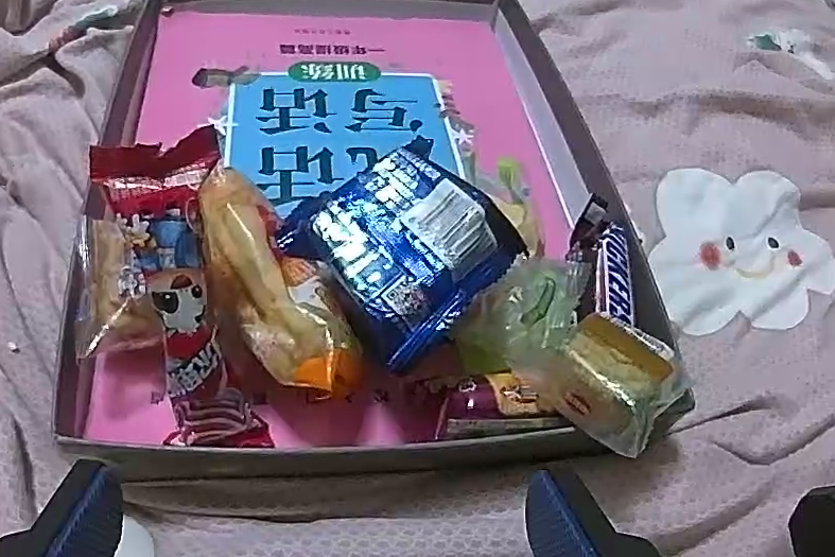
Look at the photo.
**Scanning the photo from top to bottom, which of the pink book or the orange bread pack at (276, 306) would you reach first?**
the pink book

**If the camera focused exactly on the pink book, would the blue pack at (409, 242) be blurred because it lies in front of the focus or behind the focus?**
in front of the focus

**If the pink book and the red snack pack at (175, 306) were towed in a line straight toward the camera, would the red snack pack at (175, 306) be in front?**
yes

**Would the left arm have the shorter reach to the orange bread pack at (276, 306), if arms stood at the photo's left and right edges?**
yes

**Sweeping a ruler's edge bottom-to-top across the picture, which object does it meet first, the pink book or the red snack pack at (175, 306)?**
the red snack pack

**If you flipped this picture across its horizontal axis, on which side of the red snack pack at (175, 306) would the pink book be: right or left?**
right

